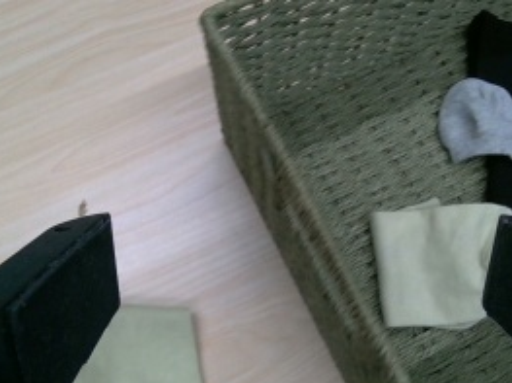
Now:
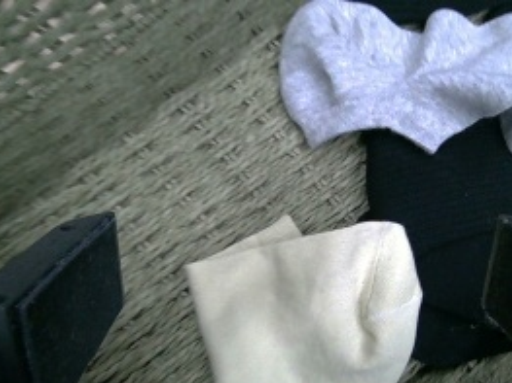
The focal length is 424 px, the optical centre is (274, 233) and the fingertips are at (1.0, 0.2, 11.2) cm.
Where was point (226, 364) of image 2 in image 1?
[390, 276]
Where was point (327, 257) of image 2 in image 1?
[466, 218]
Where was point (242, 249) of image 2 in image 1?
[407, 210]
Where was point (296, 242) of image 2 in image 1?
[447, 208]
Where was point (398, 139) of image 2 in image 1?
out of view
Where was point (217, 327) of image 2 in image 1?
[388, 252]
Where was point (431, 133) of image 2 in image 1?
out of view
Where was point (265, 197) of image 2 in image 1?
[420, 187]
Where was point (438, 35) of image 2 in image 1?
out of view
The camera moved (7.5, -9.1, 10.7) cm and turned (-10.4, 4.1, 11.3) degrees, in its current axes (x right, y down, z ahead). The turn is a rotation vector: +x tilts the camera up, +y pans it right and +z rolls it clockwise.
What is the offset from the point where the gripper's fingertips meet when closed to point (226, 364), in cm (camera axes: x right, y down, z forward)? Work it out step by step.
Same point in image 1: (390, 276)
Lens distortion: small
Corrected for the turn = (390, 276) rotated by (10.4, -4.1, -11.3) degrees = (357, 179)
Shift in y = 179 − 364 = -185 px
Pixels from centre = 179 − 233 = -54 px
Depth = (focal length × move down − pixels from centre × move ahead) / shift = (424 × (-9.1) − (-54) × 10.7) / (-185) = (-3858.4 − (-577.8)) / (-185) = -3280.6 / (-185) = 17.7 cm
Right of the camera = (x − centre x) × depth / focal length = (226 − 274) × 17.7 / 424 = -2.0 cm
Down from the camera = (y − centre y) × depth / focal length = (364 − 233) × 17.7 / 424 = 5.5 cm
Offset = (right, down, depth) − fingertips = (-2.0, 5.5, 17.7) − (1.0, 0.2, 11.2) = (-3.0, 5.3, 6.5) cm
Between the fingers? no
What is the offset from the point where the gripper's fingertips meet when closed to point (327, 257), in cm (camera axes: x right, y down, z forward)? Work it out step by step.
Same point in image 1: (466, 218)
Lens distortion: small
Corrected for the turn = (466, 218) rotated by (10.4, -4.1, -11.3) degrees = (422, 107)
Shift in y = 107 − 257 = -150 px
Pixels from centre = 107 − 233 = -126 px
Depth = (focal length × move down − pixels from centre × move ahead) / shift = (424 × (-9.1) − (-126) × 10.7) / (-150) = (-3858.4 − (-1348.2)) / (-150) = -2510.2 / (-150) = 16.7 cm
Right of the camera = (x − centre x) × depth / focal length = (327 − 274) × 16.7 / 424 = 2.1 cm
Down from the camera = (y − centre y) × depth / focal length = (257 − 233) × 16.7 / 424 = 0.9 cm
Offset = (right, down, depth) − fingertips = (2.1, 0.9, 16.7) − (1.0, 0.2, 11.2) = (1.1, 0.7, 5.5) cm
Between the fingers? no
